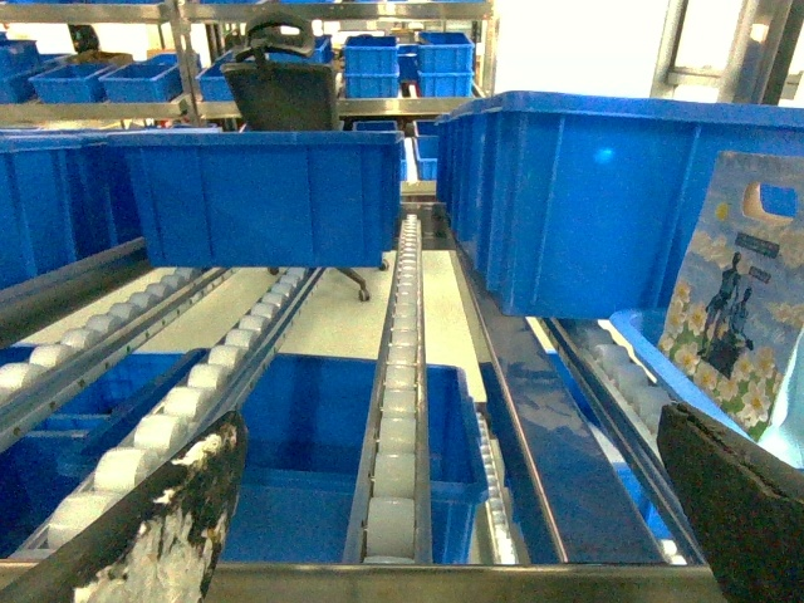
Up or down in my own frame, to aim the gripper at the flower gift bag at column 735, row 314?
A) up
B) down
B)
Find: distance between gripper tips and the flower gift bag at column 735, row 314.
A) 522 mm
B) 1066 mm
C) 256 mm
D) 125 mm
C)
